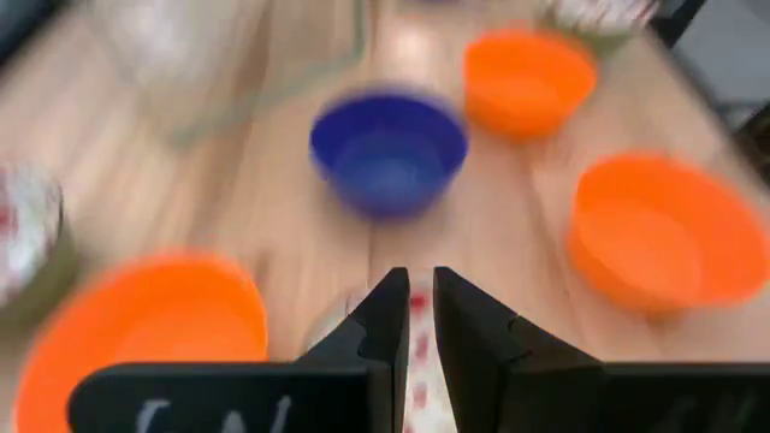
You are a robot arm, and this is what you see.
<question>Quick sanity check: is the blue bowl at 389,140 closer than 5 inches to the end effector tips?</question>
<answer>No.</answer>
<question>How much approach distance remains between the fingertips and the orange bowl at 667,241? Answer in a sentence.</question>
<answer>The approach depth from the fingertips to the orange bowl at 667,241 is about 16.8 centimetres.</answer>
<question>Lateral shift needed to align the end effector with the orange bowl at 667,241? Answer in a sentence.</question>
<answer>To line the gripper up with the orange bowl at 667,241, it needs to move 19.6 centimetres right.</answer>
